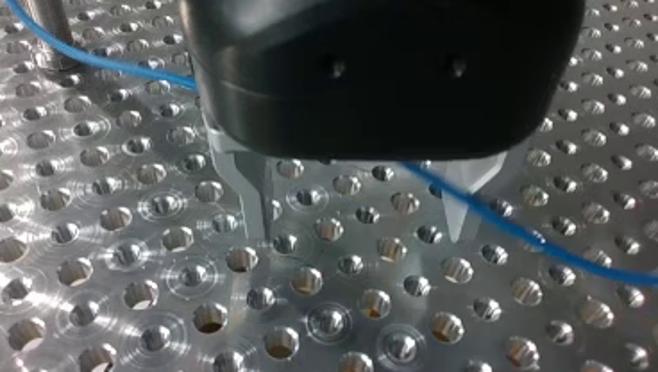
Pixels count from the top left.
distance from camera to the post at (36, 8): 7.4 inches
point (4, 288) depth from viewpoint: 5.6 inches
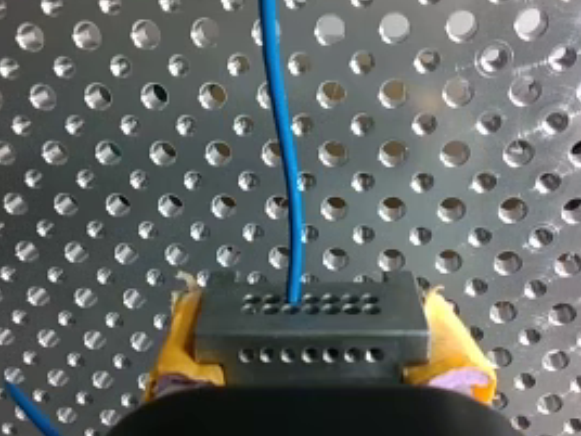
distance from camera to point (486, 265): 9.1 inches
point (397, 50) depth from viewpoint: 8.1 inches
